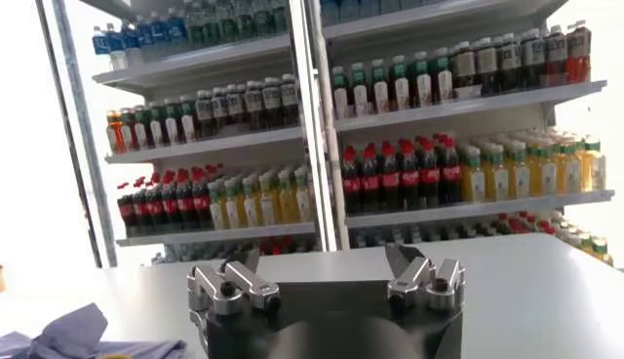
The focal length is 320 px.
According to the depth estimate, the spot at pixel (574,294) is 41.8 centimeters from the camera.
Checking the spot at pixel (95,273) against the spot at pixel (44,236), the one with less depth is the spot at pixel (95,273).
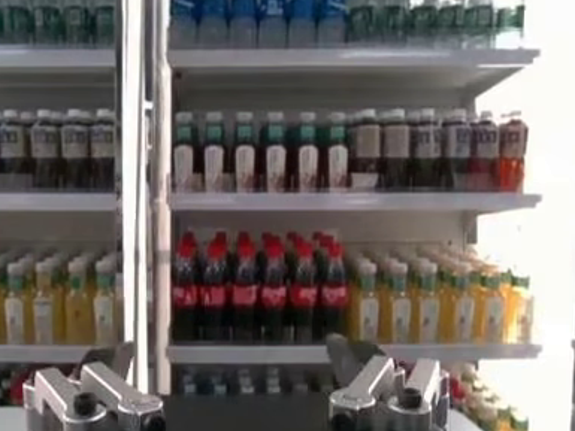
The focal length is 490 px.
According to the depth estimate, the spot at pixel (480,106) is 158.9 centimeters from the camera.
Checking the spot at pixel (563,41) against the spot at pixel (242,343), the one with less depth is the spot at pixel (242,343).
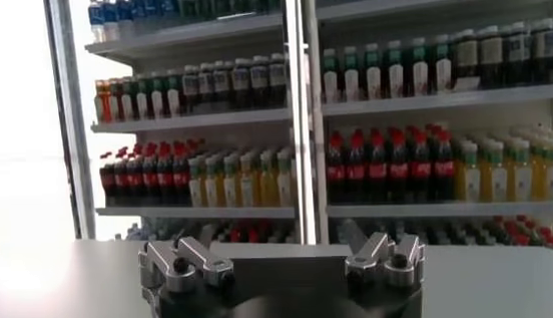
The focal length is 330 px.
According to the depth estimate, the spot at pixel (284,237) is 133.7 centimeters from the camera.
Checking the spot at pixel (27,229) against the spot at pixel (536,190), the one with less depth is the spot at pixel (536,190).
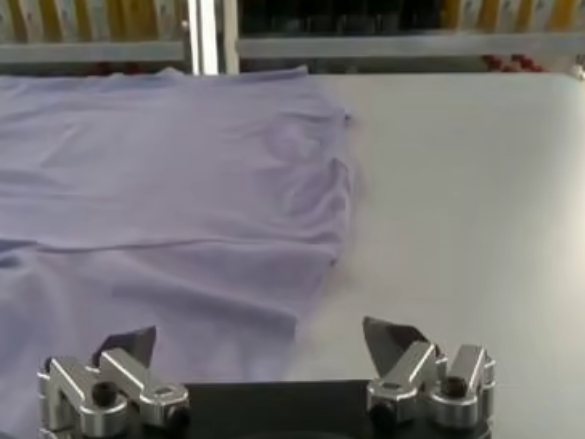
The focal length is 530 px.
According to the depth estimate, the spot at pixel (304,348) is 26.3 centimeters from the camera.
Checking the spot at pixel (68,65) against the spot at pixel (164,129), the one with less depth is the spot at pixel (164,129).
